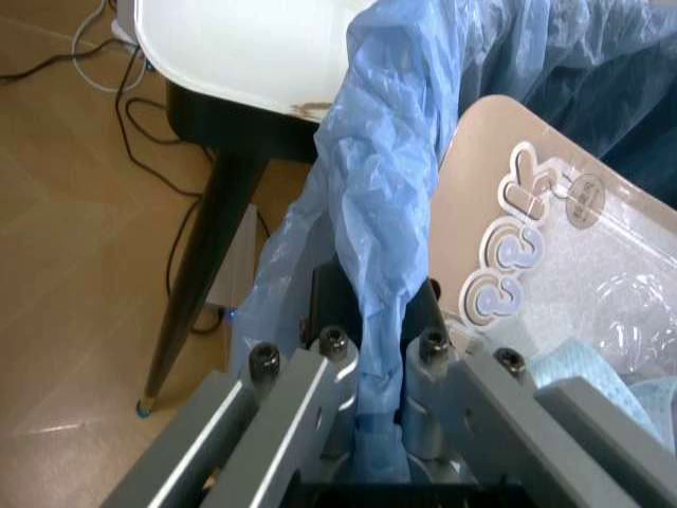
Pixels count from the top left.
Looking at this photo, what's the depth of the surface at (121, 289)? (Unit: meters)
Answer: It's 0.795 m away.
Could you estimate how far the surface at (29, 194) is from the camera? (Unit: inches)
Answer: Looks like 30.3 in.
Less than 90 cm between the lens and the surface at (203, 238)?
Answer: yes
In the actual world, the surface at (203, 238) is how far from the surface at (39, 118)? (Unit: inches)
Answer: Somewhere around 30.4 in.
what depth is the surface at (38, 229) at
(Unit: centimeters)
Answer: Close to 75.6 cm.
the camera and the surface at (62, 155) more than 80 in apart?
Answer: no
